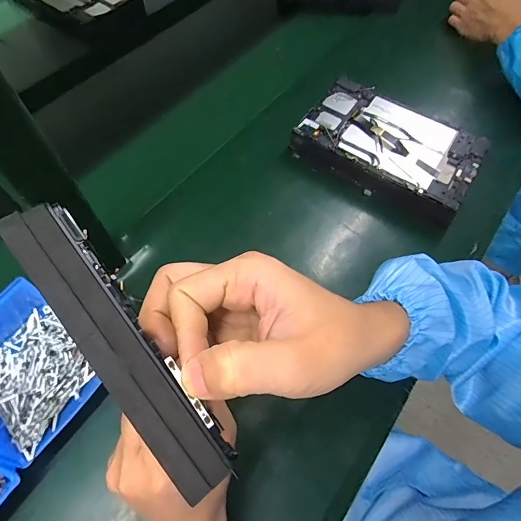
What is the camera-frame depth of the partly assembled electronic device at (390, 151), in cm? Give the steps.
Opposite edges: (307, 113), (470, 187)
Actual size parallel to the image plane ≈ 26.3 cm
Size in the image = √((470 - 307)² + (187 - 113)²) = 179 px
Focal length ≈ 360 px
Depth = focal length × actual size / size in the image = 360 × 26.3 / 179 = 52.9 cm
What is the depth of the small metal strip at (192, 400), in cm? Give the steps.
Opposite edges: (166, 357), (212, 427)
Actual size parallel to the image plane ≈ 3.9 cm
Size in the image = √((212 - 166)² + (427 - 357)²) = 84 px
Depth = focal length × actual size / size in the image = 360 × 3.9 / 84 = 16.7 cm
